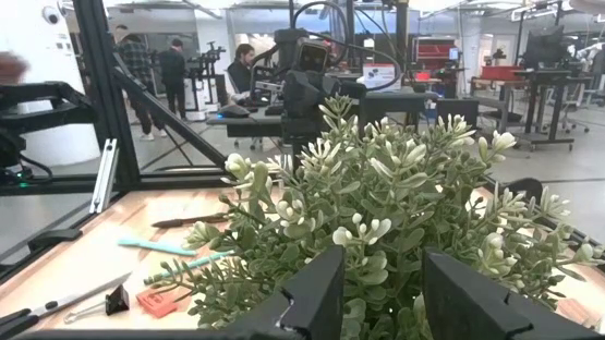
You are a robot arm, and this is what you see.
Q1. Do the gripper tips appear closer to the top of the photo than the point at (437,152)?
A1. No.

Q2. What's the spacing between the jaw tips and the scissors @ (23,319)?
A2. I estimate 41.7 centimetres.

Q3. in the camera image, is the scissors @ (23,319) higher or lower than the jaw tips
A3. In the camera image, the scissors @ (23,319) appears lower than the jaw tips.

